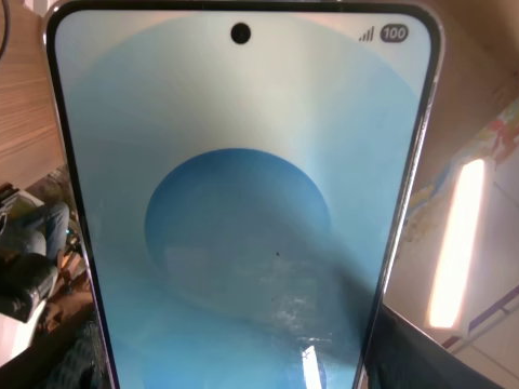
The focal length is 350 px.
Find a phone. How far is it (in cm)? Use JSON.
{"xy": [242, 107], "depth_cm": 6.6}
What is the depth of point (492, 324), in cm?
265.3
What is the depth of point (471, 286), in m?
2.723
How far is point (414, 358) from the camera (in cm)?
6.6
